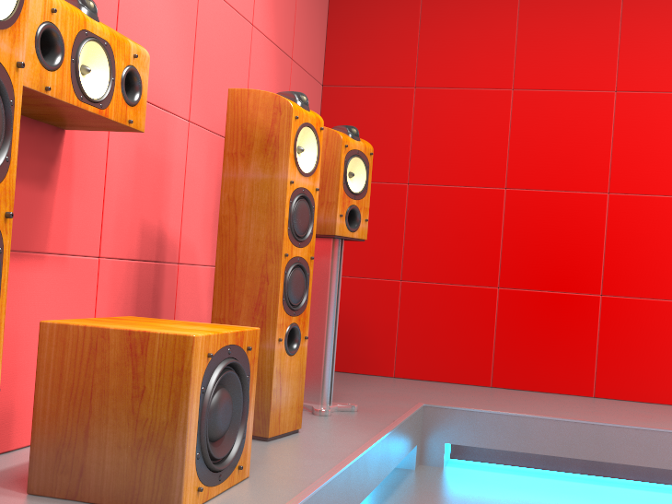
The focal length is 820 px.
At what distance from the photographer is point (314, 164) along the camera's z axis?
8.36 ft

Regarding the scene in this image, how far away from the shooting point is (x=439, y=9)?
4.21 m

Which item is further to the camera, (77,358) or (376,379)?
(376,379)

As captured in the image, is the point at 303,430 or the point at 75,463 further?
the point at 303,430

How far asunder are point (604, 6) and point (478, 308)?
5.27ft

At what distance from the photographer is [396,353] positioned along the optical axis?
13.7 feet

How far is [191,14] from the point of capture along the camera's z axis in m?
2.87

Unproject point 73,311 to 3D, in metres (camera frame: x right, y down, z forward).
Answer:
(-0.73, 0.17, 2.30)

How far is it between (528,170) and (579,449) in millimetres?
1479

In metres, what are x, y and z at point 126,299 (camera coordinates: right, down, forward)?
(-0.65, 0.15, 2.57)

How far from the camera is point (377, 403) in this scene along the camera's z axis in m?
3.28

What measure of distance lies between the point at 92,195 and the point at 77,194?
72 mm

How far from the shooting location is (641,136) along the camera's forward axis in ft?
12.8

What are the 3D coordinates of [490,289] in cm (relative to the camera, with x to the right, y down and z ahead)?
(78, 19, 407)

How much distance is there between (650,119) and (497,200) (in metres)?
0.83

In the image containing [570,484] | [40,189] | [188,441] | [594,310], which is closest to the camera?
[188,441]

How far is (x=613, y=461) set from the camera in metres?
3.12

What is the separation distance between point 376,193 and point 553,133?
94 centimetres

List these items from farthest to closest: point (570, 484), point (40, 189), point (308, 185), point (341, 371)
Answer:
point (341, 371) → point (570, 484) → point (308, 185) → point (40, 189)

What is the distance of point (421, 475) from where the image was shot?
313 centimetres

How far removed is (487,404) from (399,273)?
0.99m

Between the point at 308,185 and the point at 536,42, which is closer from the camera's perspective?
the point at 308,185

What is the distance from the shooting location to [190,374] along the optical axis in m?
1.63
